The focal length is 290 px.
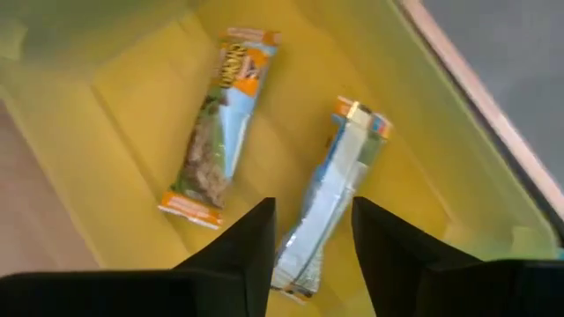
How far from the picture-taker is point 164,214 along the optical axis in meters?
0.198

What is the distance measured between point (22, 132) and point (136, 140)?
85 millimetres

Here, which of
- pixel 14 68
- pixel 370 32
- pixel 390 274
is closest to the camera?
pixel 390 274

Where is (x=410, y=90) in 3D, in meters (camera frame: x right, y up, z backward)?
(0.083, 0.046, -0.189)

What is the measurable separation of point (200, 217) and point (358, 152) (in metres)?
0.108

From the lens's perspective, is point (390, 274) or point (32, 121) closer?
point (390, 274)

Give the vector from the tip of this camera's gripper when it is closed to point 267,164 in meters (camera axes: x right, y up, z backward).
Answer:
(-0.024, 0.015, -0.090)

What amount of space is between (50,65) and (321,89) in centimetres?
17.4

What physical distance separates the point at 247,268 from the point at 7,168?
0.240m

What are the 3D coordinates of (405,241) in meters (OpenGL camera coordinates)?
(0.029, -0.020, -0.068)

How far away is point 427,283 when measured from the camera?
0.056 metres

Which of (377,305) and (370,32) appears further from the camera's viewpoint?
(370,32)

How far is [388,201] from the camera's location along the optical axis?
194 millimetres

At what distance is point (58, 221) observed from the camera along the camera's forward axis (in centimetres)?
20.0

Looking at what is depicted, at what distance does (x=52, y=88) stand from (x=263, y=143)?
0.142m

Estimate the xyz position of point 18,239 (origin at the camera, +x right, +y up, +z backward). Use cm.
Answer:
(-18.9, -5.7, -19.9)

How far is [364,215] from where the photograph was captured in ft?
0.284

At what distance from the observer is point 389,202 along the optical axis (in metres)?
0.194

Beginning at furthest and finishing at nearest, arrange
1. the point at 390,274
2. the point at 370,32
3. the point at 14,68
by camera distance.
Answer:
the point at 370,32
the point at 14,68
the point at 390,274

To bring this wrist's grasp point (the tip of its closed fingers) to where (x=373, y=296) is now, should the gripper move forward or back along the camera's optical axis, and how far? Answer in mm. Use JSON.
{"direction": "back", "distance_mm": 25}

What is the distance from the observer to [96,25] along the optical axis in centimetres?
17.7

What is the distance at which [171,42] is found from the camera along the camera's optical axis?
0.206 meters

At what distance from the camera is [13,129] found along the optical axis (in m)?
0.205

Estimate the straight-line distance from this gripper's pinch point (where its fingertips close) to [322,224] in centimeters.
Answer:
6.7

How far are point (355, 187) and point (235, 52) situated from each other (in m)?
0.117

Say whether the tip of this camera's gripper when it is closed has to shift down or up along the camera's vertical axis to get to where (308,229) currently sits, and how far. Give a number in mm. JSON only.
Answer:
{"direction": "down", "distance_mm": 23}

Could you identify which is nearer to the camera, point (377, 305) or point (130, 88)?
point (377, 305)
